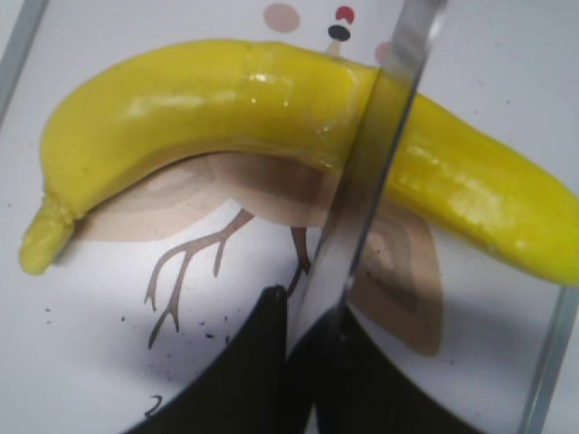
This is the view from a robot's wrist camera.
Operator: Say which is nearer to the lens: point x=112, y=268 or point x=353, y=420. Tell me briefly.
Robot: The closer one is point x=353, y=420.
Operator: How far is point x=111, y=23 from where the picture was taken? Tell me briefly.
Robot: 15.0 cm from the camera.
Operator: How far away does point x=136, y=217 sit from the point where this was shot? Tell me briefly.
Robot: About 15.0 cm.
